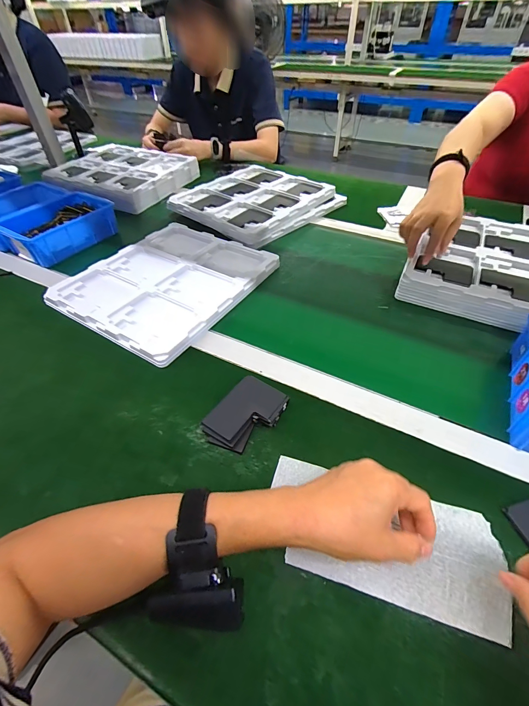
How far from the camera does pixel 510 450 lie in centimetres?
37.5

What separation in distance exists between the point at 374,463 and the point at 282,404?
0.138 meters

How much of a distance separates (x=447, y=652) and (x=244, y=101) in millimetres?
1279

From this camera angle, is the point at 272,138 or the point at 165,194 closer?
the point at 165,194

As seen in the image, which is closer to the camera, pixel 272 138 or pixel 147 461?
pixel 147 461

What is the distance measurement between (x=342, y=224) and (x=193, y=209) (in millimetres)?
337

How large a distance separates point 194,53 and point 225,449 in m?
1.135

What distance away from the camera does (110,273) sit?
1.908ft

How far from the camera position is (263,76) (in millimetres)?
961

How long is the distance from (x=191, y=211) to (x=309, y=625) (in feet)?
2.423

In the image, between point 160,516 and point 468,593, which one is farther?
point 468,593

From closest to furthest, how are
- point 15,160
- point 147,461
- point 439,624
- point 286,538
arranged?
point 286,538, point 439,624, point 147,461, point 15,160

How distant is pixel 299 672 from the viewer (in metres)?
0.248

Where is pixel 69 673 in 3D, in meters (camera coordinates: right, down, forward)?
(-0.458, 0.751, 0.766)

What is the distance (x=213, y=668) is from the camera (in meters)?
0.251

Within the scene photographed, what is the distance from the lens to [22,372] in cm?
47.6

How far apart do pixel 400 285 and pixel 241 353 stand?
29.3cm

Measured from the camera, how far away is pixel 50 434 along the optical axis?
39.0 centimetres

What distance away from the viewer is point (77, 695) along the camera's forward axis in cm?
72.8

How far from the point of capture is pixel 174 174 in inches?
33.19

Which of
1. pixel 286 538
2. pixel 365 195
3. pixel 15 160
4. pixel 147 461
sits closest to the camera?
pixel 286 538

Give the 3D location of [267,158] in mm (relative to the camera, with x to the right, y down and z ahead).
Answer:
(9, -608, 1022)

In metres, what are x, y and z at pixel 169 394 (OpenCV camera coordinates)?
(-0.123, 0.054, 0.423)
